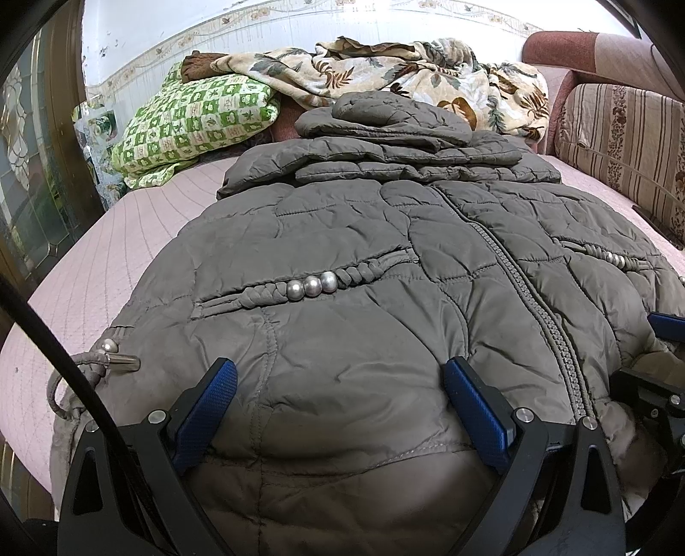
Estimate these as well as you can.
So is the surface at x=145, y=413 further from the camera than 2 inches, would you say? yes
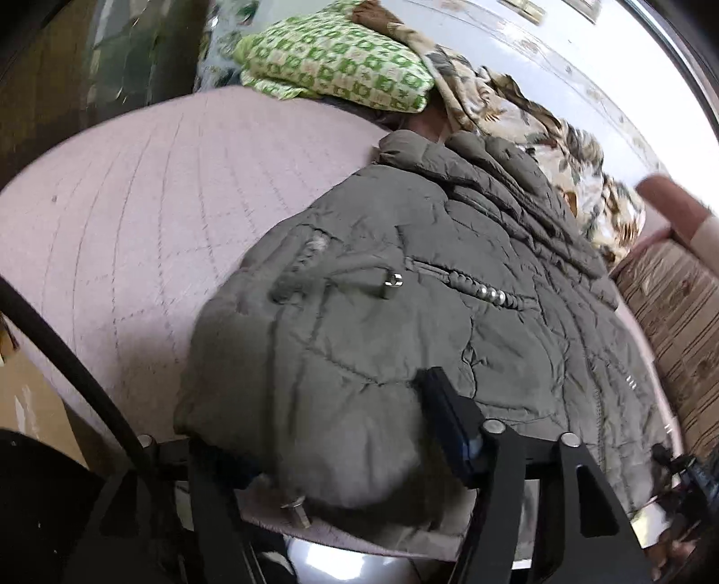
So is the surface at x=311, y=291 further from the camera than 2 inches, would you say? yes
